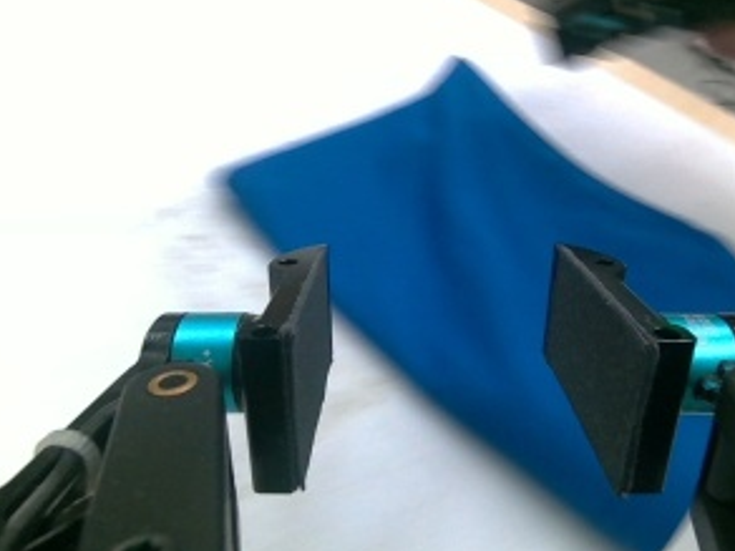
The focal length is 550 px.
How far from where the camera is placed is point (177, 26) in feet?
1.173

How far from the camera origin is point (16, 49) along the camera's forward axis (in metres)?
0.310

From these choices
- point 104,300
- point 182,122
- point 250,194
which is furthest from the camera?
point 182,122

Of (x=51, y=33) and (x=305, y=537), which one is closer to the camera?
(x=305, y=537)

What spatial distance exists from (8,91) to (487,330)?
26.3cm

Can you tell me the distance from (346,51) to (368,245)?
19.1 centimetres

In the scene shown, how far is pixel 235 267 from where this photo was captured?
22.8 centimetres

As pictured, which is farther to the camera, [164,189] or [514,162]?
[514,162]

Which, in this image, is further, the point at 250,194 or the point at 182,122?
the point at 182,122

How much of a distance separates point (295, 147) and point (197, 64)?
0.347 ft

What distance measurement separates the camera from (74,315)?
0.201 meters

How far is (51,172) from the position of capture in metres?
0.248

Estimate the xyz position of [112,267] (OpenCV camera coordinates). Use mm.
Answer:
(-100, -3, 218)

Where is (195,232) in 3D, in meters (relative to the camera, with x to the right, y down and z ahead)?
(-0.073, -0.018, 0.237)

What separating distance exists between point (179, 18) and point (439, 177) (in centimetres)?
21.5

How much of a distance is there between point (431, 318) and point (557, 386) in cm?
5.7

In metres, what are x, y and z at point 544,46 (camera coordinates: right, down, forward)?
(0.146, -0.188, 0.444)

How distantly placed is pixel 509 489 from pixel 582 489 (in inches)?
1.07

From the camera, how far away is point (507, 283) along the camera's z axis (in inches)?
9.67

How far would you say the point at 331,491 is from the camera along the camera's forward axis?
0.172m

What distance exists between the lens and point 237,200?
249 millimetres

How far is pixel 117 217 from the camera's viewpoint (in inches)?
9.30

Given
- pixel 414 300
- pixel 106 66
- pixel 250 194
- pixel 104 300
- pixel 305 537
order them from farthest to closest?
pixel 106 66 > pixel 250 194 > pixel 414 300 > pixel 104 300 > pixel 305 537
